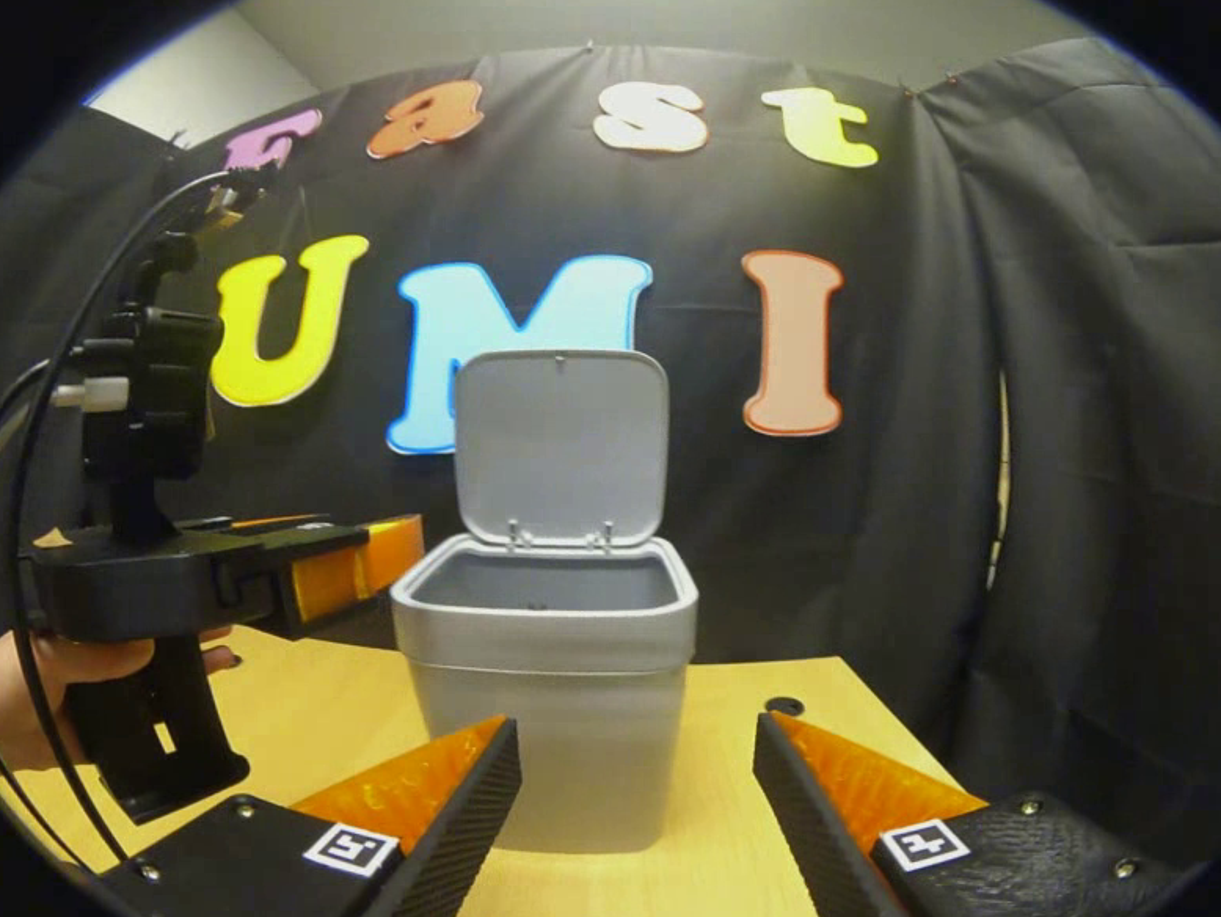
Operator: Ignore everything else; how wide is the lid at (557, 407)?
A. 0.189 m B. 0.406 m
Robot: A. 0.189 m
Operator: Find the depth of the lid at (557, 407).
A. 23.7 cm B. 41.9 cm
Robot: B. 41.9 cm
